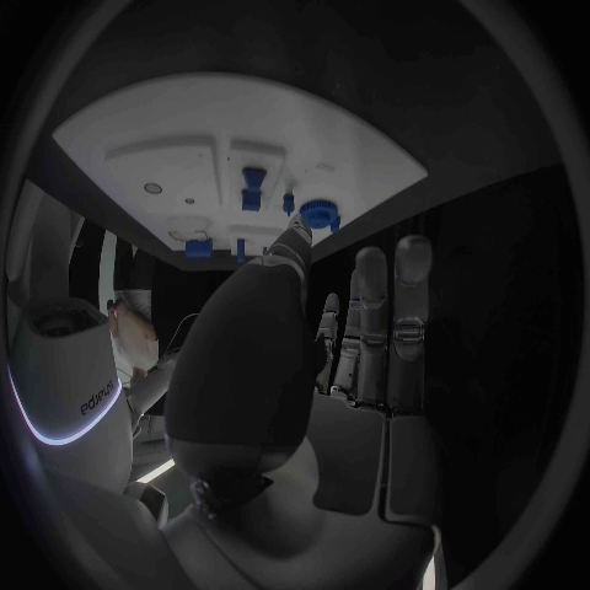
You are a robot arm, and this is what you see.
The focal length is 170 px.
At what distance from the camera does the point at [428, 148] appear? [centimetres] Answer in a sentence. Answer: The z-distance from the camera to the point at [428, 148] is 11.3 centimetres.
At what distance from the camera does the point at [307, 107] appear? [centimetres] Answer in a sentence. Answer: The z-distance from the camera to the point at [307, 107] is 9.5 centimetres.
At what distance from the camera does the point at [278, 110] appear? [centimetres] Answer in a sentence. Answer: The z-distance from the camera to the point at [278, 110] is 9.6 centimetres.
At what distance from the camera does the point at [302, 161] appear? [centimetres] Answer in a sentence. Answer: The z-distance from the camera to the point at [302, 161] is 15.2 centimetres.
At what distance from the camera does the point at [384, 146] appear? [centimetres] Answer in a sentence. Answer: The z-distance from the camera to the point at [384, 146] is 12.3 centimetres.
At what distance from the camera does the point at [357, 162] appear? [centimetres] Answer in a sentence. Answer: The z-distance from the camera to the point at [357, 162] is 14.9 centimetres.
